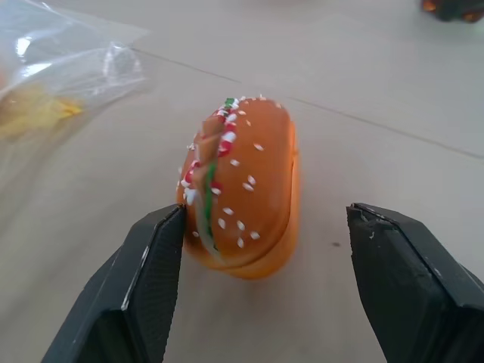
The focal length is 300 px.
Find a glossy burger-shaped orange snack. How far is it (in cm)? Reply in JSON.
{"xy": [246, 197], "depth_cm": 8.9}
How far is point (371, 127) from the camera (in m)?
0.180
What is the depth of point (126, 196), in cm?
13.7
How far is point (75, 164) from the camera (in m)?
0.150
